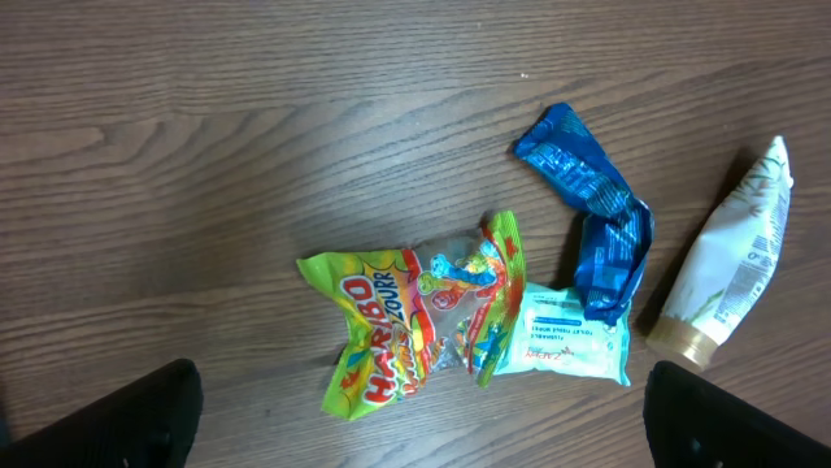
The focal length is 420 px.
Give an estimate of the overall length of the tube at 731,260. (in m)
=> 0.199
